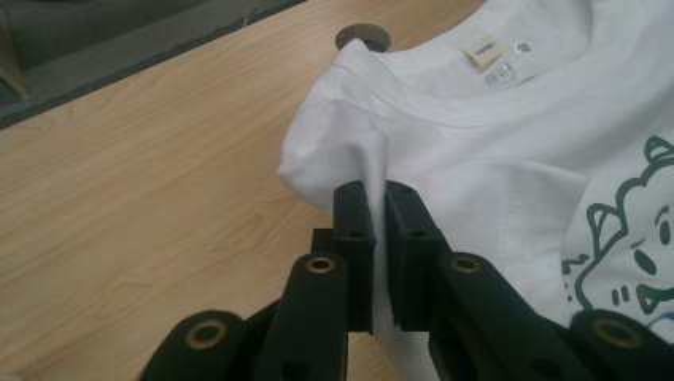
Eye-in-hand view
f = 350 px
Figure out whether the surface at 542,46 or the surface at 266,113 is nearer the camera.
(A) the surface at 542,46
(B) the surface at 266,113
A
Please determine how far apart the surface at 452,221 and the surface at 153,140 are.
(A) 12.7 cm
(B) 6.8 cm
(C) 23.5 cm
C
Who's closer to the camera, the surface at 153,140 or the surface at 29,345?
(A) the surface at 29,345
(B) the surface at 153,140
A
